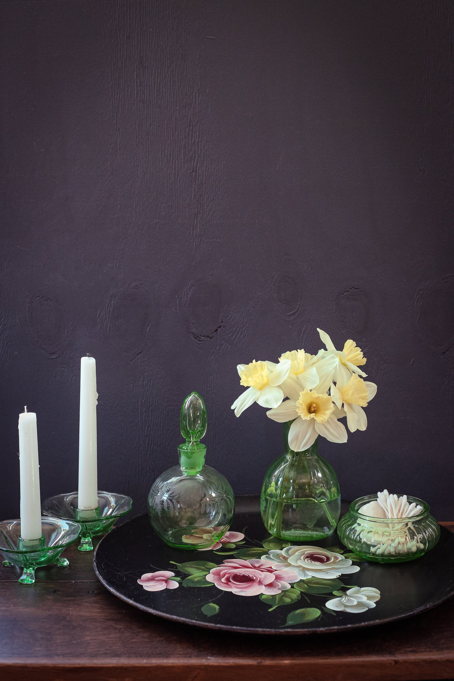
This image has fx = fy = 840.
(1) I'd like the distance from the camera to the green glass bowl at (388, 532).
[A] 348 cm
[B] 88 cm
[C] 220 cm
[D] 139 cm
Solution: [B] 88 cm
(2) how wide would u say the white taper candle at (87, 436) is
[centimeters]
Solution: 2 cm
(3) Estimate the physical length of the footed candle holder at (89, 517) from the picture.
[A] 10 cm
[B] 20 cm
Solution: [A] 10 cm
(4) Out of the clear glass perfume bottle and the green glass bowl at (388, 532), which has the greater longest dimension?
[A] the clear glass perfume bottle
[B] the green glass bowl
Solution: [A] the clear glass perfume bottle
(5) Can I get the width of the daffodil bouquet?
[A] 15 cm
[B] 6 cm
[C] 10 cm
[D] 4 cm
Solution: [A] 15 cm
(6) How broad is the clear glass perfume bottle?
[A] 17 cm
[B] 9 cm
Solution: [B] 9 cm
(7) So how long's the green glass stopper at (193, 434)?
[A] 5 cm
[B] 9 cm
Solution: [B] 9 cm
